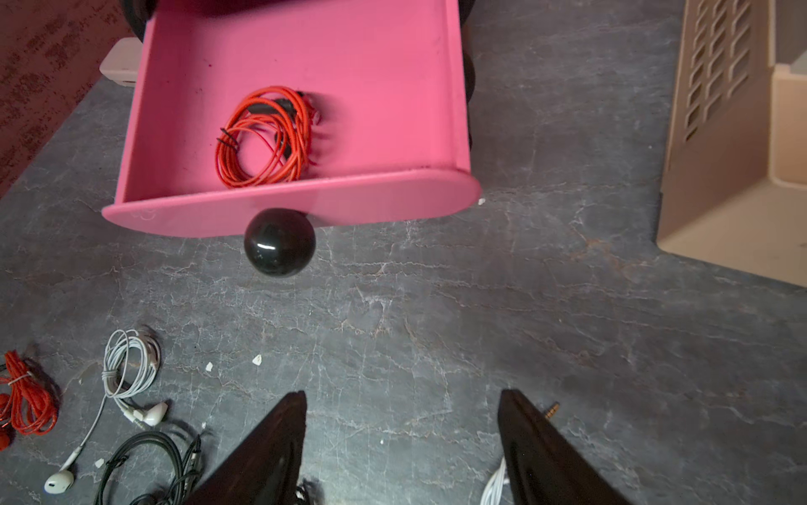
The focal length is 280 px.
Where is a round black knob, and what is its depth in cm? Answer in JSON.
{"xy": [278, 237], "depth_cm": 11.9}
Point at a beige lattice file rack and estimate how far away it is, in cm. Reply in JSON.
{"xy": [732, 221], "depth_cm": 16.4}
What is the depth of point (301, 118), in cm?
14.6
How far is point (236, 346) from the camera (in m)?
0.260
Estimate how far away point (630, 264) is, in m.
0.219
